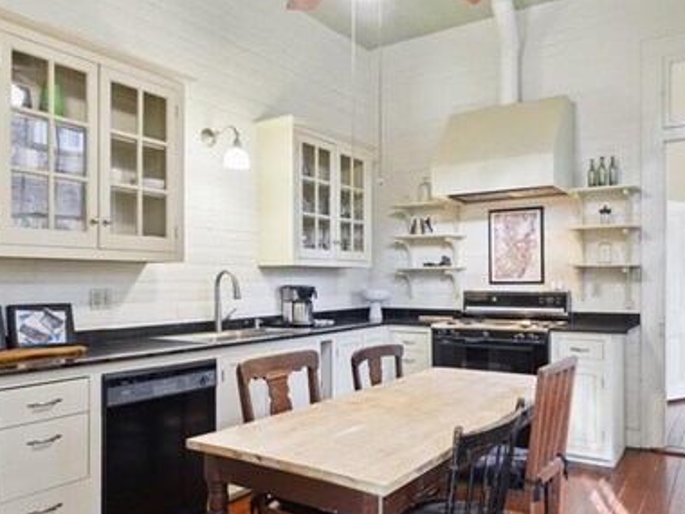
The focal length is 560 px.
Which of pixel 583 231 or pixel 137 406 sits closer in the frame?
pixel 137 406

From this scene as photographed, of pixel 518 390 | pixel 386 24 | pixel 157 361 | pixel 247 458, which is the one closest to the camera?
pixel 247 458

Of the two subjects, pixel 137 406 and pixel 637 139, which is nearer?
pixel 137 406

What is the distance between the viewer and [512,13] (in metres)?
4.50

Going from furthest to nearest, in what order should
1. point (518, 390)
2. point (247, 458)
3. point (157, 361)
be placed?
point (157, 361) > point (518, 390) > point (247, 458)

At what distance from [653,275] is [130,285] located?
11.9 feet

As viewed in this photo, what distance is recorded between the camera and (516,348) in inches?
156

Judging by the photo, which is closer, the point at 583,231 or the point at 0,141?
the point at 0,141

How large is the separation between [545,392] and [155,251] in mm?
2347

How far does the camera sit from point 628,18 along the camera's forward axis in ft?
13.8

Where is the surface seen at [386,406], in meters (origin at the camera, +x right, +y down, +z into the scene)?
(0.18, 0.61, 2.26)

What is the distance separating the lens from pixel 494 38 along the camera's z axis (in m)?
4.92

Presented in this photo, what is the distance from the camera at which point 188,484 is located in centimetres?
310

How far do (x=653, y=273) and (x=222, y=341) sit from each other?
3113 millimetres

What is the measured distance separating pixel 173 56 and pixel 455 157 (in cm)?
218

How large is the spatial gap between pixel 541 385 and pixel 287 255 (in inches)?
104

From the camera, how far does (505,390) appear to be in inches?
99.1

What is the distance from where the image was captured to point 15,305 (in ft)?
10.0

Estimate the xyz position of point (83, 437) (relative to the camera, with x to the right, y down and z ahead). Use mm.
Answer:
(-1145, 819, 2709)

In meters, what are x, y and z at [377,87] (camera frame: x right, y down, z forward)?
(0.37, -1.66, 5.62)

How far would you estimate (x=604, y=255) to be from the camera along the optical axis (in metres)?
4.24

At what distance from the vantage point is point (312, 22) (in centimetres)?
500

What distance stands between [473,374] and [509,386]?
12.3 inches
